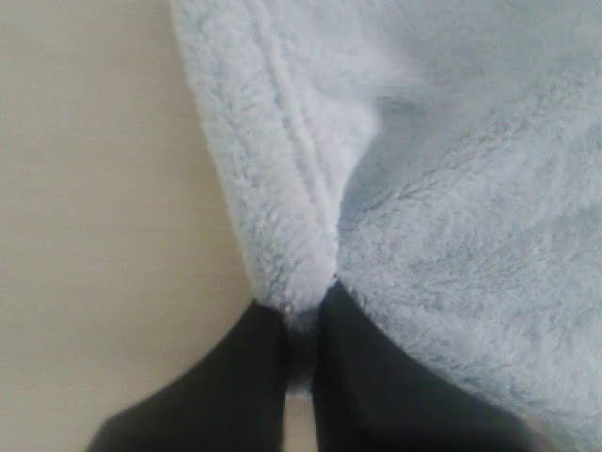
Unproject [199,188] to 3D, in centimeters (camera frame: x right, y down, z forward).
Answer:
(-2.8, -0.5, 13.2)

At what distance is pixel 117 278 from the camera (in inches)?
4.99

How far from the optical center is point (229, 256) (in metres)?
0.13

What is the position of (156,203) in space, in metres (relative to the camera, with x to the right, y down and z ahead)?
(-0.040, 0.000, 0.129)

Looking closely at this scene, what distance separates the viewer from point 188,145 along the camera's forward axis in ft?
0.43

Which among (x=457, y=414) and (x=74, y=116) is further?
(x=74, y=116)

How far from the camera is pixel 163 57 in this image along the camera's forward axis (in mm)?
131

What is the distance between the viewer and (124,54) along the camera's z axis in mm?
129

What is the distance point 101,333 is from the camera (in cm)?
12.5

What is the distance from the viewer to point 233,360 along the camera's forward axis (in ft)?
0.24

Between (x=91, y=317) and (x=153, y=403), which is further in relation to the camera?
(x=91, y=317)

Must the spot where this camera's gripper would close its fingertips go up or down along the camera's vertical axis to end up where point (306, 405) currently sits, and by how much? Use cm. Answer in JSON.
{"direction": "down", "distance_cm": 2.4}

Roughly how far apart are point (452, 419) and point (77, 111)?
0.385 feet

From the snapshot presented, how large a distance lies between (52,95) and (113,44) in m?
0.02

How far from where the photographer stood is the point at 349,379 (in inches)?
2.70

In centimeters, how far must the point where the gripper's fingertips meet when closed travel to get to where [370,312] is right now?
1.8

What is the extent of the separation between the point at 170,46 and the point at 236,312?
3.04 inches

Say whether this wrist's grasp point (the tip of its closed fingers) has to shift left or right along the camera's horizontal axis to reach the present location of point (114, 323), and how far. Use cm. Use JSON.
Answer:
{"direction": "left", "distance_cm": 5.2}

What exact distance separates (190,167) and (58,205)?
3.6cm

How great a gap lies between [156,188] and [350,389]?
0.280 ft

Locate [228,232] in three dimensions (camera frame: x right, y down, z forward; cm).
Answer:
(-2.0, 0.8, 13.2)

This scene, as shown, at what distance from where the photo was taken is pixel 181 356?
12.9cm

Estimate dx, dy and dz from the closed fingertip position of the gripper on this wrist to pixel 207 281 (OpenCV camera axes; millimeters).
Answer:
(-28, -10, 11)

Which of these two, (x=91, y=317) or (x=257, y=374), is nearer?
(x=257, y=374)
